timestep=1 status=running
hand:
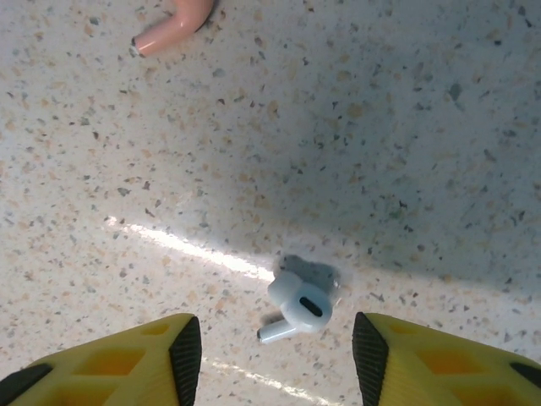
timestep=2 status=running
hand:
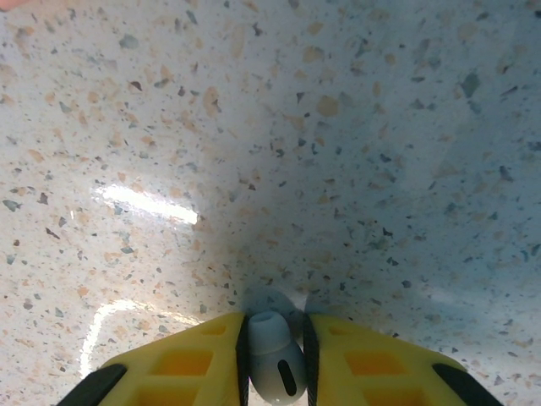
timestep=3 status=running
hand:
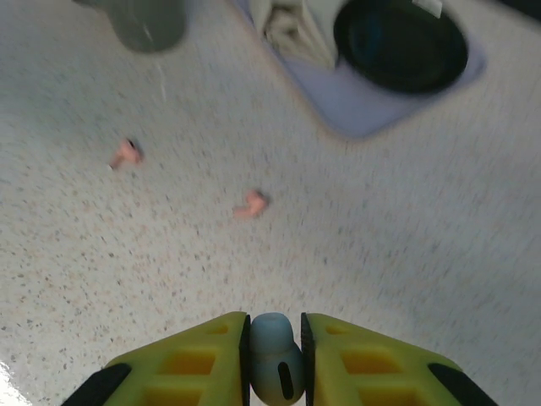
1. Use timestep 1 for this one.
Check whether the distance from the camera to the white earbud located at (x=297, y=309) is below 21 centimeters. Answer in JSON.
{"estimate": true}
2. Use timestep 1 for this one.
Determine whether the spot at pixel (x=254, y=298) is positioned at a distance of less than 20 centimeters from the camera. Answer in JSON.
{"estimate": true}
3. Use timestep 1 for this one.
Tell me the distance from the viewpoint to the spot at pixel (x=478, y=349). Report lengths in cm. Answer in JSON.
{"estimate_cm": 6.7}
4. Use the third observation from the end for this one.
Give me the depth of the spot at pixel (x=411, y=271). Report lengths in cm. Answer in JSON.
{"estimate_cm": 10.8}
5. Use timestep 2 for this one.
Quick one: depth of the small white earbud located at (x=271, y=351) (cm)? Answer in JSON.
{"estimate_cm": 8.0}
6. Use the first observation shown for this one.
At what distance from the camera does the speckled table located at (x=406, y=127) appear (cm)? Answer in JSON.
{"estimate_cm": 9.5}
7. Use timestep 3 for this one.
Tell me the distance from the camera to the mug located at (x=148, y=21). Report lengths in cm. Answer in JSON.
{"estimate_cm": 31.4}
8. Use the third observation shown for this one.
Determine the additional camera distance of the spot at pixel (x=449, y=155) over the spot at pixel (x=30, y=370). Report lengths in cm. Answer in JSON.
{"estimate_cm": 9.5}
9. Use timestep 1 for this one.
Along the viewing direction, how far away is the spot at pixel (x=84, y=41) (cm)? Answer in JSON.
{"estimate_cm": 10.4}
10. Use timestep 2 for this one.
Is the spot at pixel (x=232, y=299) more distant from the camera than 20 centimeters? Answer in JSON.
{"estimate": false}
